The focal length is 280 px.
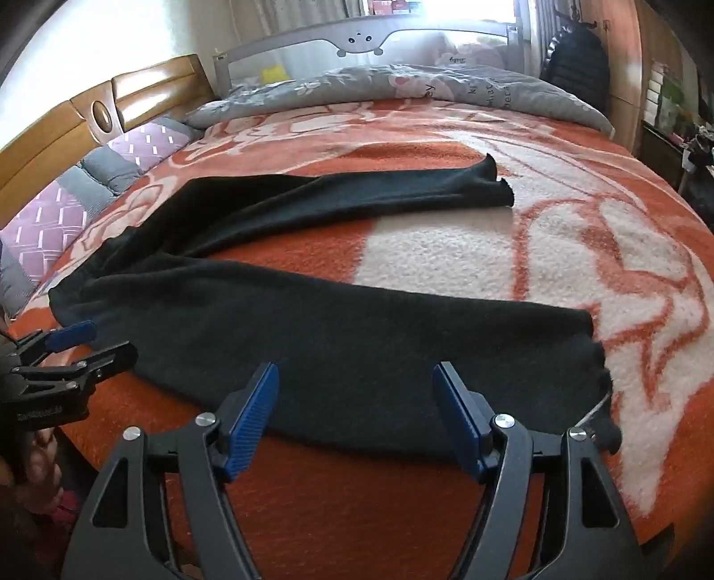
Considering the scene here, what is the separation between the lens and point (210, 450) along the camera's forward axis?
0.061m

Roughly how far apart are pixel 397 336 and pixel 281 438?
0.088 metres

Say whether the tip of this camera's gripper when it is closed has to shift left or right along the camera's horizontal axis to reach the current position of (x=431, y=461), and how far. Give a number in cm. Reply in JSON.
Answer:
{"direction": "right", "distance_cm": 3.7}

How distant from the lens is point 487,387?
130 millimetres

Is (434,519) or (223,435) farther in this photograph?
(434,519)

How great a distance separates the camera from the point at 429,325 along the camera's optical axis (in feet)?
0.517

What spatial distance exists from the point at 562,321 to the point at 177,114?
1.810 meters

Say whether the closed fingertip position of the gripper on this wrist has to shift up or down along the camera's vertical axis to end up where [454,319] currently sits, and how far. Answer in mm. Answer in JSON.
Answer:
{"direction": "up", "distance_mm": 22}

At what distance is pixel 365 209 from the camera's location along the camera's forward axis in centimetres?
24.6

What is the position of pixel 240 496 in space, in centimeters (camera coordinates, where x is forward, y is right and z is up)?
(10.8, -6.1, -10.8)

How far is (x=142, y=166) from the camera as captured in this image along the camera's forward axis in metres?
0.781

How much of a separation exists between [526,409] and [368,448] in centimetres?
8.6

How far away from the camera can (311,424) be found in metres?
0.131

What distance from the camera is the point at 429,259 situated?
0.205m

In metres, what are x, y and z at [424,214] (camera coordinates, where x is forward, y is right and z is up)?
(0.242, 0.065, 0.074)

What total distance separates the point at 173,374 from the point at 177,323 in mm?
48

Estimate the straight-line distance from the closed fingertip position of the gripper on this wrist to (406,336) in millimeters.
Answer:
42

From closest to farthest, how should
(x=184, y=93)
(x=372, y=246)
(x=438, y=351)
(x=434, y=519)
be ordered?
(x=434, y=519) → (x=438, y=351) → (x=372, y=246) → (x=184, y=93)

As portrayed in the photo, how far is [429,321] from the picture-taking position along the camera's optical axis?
6.25 inches

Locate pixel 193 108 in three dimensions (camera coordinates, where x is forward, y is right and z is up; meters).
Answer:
(1.180, -0.984, 1.141)

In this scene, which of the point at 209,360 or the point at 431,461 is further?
the point at 209,360

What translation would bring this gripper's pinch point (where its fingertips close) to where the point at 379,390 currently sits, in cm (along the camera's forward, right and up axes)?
(1.0, 1.2, -1.4)

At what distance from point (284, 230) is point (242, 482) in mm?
212

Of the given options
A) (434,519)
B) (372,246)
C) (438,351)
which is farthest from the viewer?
(372,246)

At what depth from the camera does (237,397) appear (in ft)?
0.273

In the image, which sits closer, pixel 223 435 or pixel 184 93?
pixel 223 435

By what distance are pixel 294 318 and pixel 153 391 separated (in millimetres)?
124
